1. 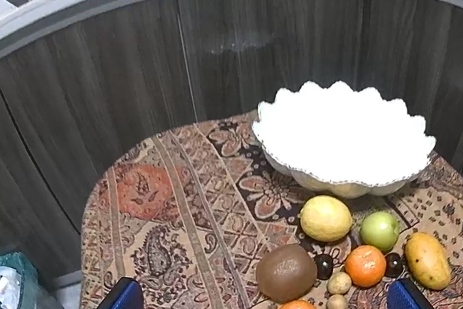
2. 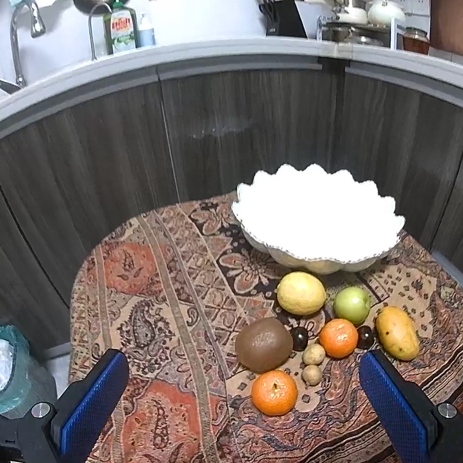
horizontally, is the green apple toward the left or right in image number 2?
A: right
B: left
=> A
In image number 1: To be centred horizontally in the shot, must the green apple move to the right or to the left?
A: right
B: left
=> B
